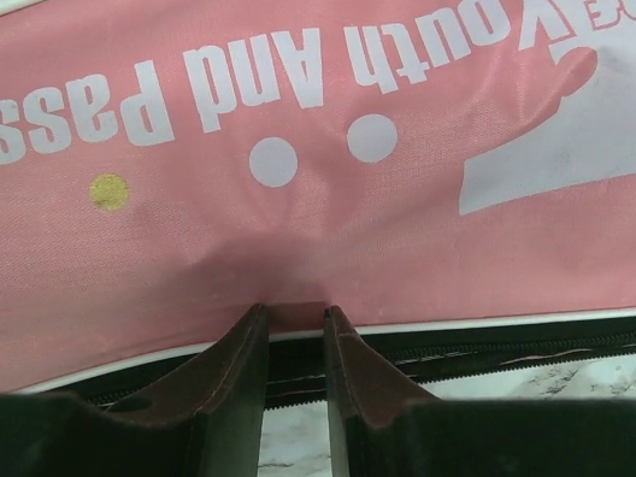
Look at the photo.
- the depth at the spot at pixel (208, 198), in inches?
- The spot at pixel (208, 198) sits 5.6 in from the camera.
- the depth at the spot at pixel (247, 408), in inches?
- The spot at pixel (247, 408) sits 3.9 in from the camera.
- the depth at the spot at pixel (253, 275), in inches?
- The spot at pixel (253, 275) sits 5.9 in from the camera.
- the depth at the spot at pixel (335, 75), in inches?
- The spot at pixel (335, 75) sits 5.6 in from the camera.
